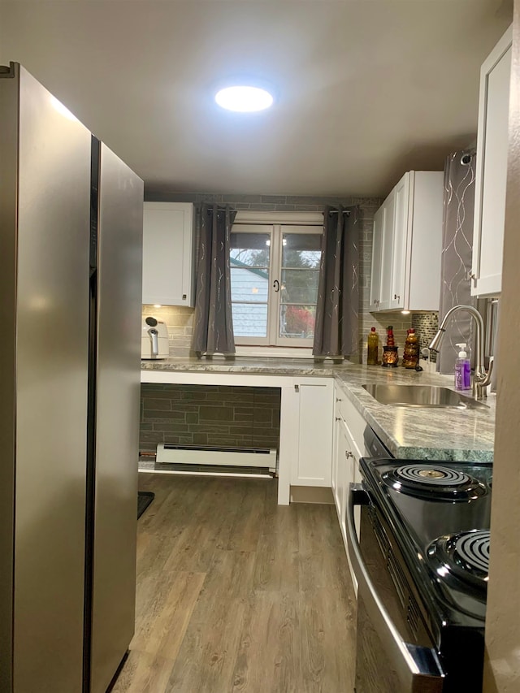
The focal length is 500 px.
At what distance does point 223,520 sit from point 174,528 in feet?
1.07

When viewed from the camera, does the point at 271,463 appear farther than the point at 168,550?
Yes

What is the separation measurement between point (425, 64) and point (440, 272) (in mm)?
1218

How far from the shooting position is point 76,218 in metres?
1.21

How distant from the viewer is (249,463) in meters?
4.01

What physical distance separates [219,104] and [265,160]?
2.99ft

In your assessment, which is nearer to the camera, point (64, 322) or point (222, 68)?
point (64, 322)

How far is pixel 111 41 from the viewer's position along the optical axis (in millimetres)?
1908

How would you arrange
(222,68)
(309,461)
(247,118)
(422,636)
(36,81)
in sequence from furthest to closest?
(309,461)
(247,118)
(222,68)
(36,81)
(422,636)

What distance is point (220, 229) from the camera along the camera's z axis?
4.09 meters

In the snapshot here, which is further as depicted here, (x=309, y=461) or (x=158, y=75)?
(x=309, y=461)

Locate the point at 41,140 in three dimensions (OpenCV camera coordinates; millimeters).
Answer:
(-458, -431, 1042)

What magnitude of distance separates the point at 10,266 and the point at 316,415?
2.71m

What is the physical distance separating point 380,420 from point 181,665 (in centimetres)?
113

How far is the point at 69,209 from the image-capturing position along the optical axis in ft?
3.85

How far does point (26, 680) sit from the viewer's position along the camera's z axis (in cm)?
106

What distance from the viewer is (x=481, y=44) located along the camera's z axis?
72.3 inches

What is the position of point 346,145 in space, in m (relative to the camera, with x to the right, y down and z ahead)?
(0.51, -1.20, 2.95)

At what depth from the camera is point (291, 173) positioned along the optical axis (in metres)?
3.55

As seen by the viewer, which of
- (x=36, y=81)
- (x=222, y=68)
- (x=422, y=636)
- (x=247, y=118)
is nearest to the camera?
(x=422, y=636)

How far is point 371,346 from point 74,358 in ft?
10.4

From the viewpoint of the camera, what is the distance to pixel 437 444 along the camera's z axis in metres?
1.42

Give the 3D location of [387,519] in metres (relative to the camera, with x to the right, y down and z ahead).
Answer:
(0.25, 0.33, 0.96)
